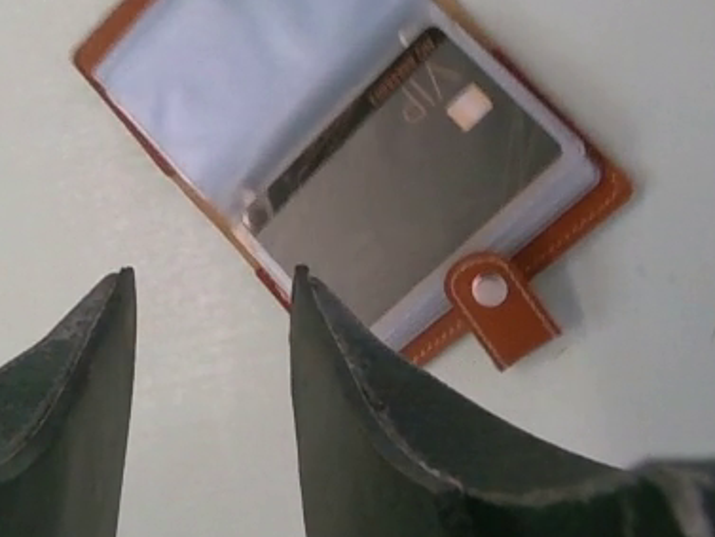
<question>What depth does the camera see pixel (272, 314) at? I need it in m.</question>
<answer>Depth: 0.275 m.</answer>
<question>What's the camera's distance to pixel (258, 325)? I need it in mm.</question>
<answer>Estimated at 277 mm.</answer>
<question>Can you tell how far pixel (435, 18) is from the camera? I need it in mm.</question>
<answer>About 244 mm.</answer>
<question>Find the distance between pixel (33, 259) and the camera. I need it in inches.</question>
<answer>Estimated at 11.4 in.</answer>
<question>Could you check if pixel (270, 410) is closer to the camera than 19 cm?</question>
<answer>no</answer>
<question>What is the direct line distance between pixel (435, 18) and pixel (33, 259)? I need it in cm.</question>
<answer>I get 16.6 cm.</answer>
